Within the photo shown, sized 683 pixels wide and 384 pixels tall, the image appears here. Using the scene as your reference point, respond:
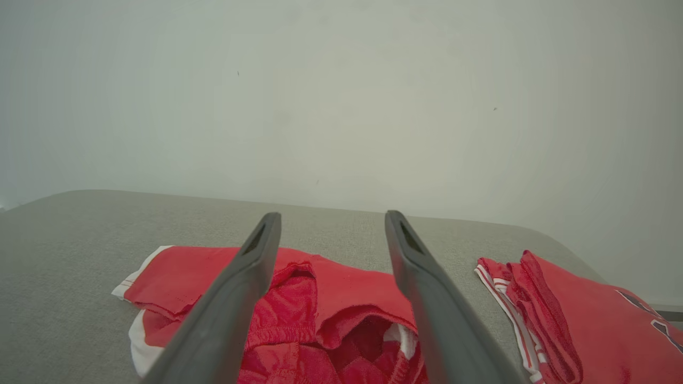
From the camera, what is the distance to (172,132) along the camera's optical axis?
63.6 cm

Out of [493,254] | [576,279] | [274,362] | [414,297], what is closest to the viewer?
[414,297]

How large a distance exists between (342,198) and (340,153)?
11.2 centimetres

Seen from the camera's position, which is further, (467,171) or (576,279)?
(467,171)

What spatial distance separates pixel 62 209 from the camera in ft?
1.43

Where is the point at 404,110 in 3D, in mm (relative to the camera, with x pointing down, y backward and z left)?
(-222, -562, -134)

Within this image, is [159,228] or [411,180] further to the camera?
[411,180]

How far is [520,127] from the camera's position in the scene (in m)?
0.55

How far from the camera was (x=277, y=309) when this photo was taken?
23.2 centimetres

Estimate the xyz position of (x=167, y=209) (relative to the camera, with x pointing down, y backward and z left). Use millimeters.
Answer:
(-6, -450, 307)

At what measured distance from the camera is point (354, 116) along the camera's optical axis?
1.899 feet

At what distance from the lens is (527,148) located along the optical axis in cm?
56.2

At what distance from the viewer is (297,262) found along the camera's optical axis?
265 millimetres

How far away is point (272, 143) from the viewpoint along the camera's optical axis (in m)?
0.62

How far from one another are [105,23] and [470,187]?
92.2 cm

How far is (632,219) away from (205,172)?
41.63 inches

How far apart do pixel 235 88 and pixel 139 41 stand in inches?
9.69

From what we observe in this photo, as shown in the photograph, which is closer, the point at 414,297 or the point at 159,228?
the point at 414,297

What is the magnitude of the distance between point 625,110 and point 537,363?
23.97 inches

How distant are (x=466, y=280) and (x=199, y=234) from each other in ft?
1.20

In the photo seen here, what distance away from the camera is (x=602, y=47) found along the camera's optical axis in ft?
1.54

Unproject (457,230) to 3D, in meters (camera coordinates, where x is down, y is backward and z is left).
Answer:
(0.031, -0.441, -0.195)

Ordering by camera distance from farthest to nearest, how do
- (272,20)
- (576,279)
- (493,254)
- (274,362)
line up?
(272,20) > (493,254) > (576,279) > (274,362)
